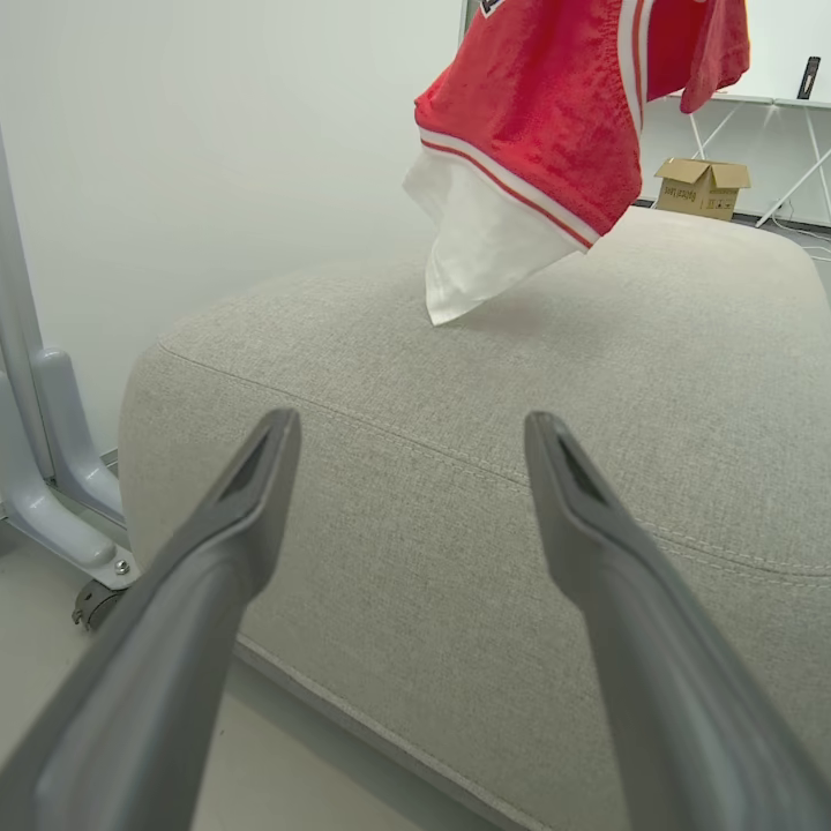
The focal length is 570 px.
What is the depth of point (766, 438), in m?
0.31
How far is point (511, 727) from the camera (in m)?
0.31
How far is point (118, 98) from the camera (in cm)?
60.5
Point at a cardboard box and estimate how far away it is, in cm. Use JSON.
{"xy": [700, 182], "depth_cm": 275.2}
